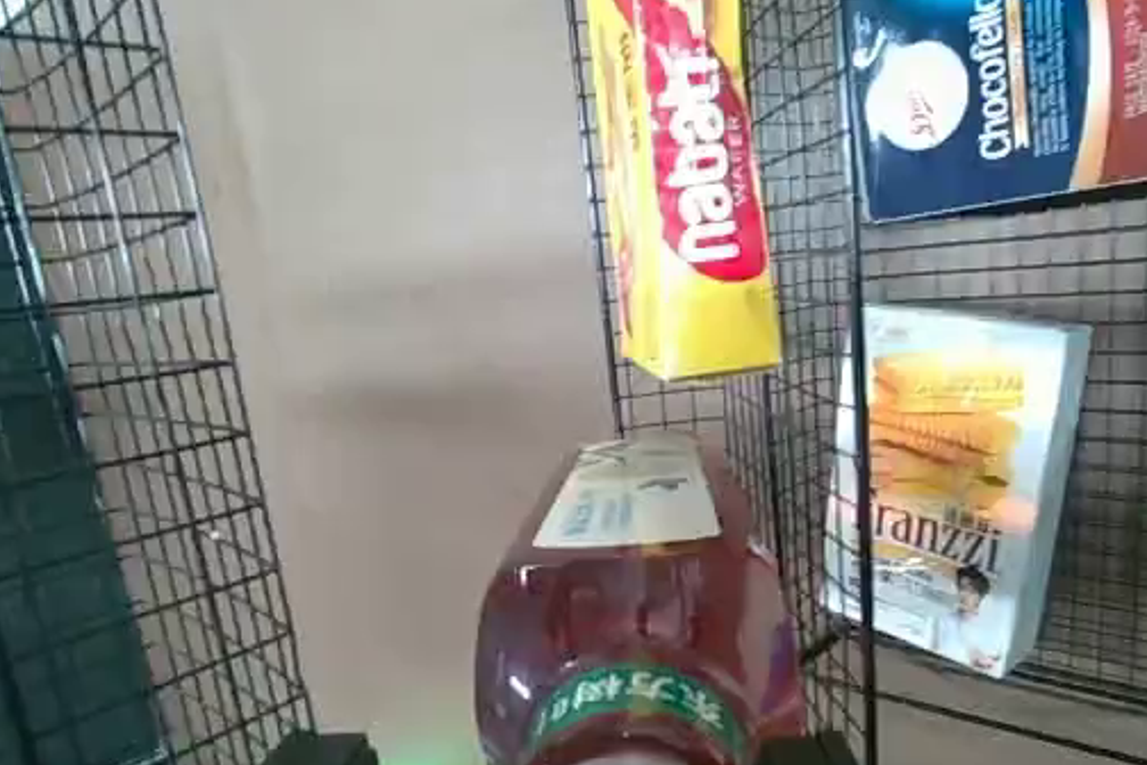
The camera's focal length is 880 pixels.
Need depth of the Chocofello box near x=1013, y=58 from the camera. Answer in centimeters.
Close to 32.3 centimeters.

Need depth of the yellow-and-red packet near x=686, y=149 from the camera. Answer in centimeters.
Close to 24.0 centimeters.

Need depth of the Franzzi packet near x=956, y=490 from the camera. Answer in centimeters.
Close to 38.8 centimeters.

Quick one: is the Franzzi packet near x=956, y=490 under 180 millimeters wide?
Yes.

